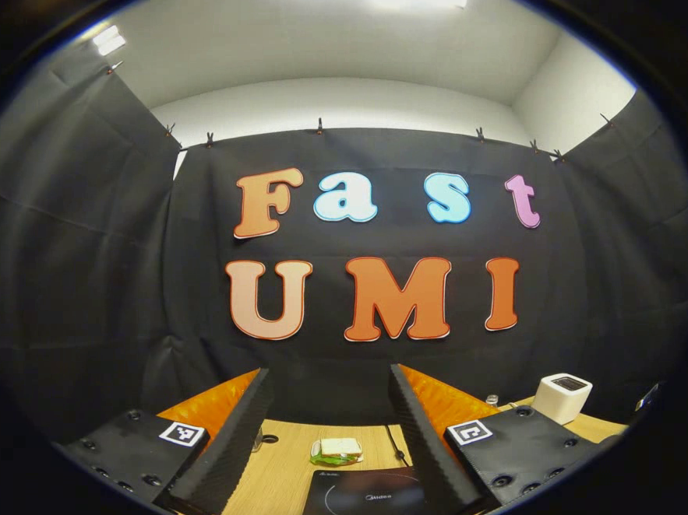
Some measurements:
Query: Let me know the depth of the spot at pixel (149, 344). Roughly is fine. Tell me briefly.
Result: Somewhere near 67 centimeters.
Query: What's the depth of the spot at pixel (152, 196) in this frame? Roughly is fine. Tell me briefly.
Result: About 81 centimeters from the camera.
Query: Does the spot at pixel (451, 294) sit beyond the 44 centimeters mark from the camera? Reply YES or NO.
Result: YES
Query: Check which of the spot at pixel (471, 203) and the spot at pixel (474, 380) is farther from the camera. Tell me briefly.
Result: The farther one is the spot at pixel (471, 203).
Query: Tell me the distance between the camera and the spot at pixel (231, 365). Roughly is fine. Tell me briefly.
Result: The spot at pixel (231, 365) sits about 81 centimeters away.
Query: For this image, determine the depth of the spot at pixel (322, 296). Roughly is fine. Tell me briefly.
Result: I'd estimate 85 centimeters.
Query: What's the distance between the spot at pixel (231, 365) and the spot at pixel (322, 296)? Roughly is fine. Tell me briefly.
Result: Approximately 48 centimeters.
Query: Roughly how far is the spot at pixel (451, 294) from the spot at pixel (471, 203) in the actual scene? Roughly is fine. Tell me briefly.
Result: 43 centimeters
